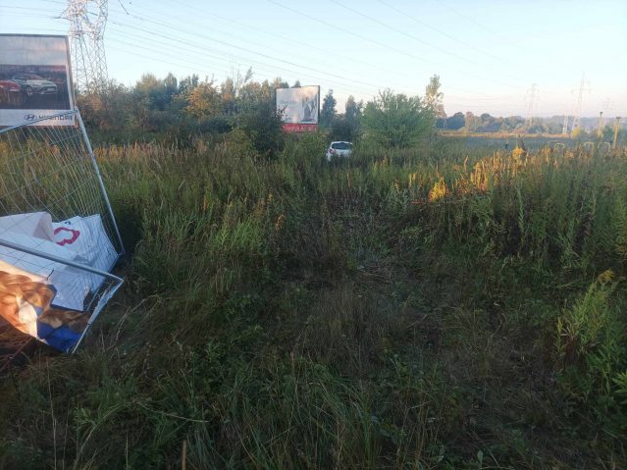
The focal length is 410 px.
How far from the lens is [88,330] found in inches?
116

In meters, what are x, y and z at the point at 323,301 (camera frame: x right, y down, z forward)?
(0.08, 0.55, 3.34)

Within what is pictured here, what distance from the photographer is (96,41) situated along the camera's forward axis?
90.1 feet

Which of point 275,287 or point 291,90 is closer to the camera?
point 275,287

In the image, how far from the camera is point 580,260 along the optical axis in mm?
3630

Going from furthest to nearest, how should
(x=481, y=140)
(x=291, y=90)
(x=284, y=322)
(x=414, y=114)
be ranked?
(x=481, y=140) → (x=291, y=90) → (x=414, y=114) → (x=284, y=322)

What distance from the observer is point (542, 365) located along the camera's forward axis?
2.56 m

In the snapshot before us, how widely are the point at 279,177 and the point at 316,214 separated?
1.23 meters

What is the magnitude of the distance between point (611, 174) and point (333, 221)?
2954 mm

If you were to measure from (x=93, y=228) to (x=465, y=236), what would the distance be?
374 centimetres

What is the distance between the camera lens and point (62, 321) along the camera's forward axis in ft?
8.93

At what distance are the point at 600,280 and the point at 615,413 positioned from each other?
1.44 metres

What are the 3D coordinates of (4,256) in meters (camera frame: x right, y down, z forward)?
(-2.05, 0.14, 2.70)

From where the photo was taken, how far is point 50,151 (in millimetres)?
4075

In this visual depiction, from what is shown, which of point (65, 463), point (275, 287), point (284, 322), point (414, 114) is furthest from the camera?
point (414, 114)

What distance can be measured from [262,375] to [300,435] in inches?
19.2

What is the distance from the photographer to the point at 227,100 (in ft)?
124

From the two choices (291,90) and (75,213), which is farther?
(291,90)

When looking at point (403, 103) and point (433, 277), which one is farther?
point (403, 103)

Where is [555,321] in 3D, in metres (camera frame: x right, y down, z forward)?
(1.71, 0.61, 2.89)

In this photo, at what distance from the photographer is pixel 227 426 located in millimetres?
2093

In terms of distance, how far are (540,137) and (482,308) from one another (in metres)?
28.0

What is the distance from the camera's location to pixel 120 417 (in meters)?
2.13
